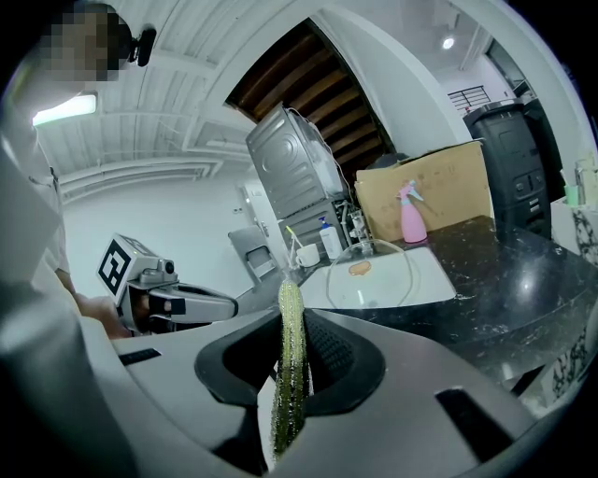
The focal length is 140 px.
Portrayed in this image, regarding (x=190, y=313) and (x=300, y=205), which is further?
(x=300, y=205)

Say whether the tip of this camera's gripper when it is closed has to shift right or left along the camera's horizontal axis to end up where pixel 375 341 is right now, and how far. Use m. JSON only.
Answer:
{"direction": "right", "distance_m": 0.045}

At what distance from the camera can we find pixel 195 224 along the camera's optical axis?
1905 millimetres

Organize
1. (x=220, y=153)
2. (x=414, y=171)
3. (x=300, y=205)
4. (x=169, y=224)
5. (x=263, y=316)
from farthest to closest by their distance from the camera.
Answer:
(x=220, y=153)
(x=169, y=224)
(x=300, y=205)
(x=414, y=171)
(x=263, y=316)

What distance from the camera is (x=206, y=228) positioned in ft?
6.651

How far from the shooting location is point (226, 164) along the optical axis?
234.4 cm

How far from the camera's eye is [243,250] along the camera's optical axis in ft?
7.209

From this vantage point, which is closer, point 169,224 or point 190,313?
point 190,313

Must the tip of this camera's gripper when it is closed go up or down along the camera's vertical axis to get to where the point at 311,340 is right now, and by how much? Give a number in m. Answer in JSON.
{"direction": "down", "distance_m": 0.020}

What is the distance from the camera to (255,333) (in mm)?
73

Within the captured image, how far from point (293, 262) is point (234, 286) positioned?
1.799 meters

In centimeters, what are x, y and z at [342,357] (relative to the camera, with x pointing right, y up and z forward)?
(2.3, -6.2, 5.9)

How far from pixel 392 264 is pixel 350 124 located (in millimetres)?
2081

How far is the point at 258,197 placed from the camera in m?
2.922

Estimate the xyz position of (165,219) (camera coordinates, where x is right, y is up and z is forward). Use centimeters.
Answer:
(-187.8, 26.0, 157.8)

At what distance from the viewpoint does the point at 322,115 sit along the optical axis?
4.811 feet

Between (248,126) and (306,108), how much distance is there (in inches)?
32.80

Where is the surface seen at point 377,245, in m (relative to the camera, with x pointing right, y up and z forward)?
(0.331, -0.029, 0.534)

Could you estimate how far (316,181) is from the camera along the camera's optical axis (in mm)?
913

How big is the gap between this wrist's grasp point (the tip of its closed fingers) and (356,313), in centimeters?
20.8

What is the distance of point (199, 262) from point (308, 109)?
2.585 m

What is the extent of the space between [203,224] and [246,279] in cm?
114.7

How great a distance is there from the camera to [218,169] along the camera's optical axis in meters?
2.159

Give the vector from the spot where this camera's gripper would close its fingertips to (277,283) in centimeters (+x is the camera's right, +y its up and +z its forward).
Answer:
(-8.0, -15.1, 50.6)

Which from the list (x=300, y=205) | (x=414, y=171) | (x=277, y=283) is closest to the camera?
(x=414, y=171)

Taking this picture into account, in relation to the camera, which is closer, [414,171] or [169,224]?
[414,171]

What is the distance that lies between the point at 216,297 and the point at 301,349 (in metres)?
0.128
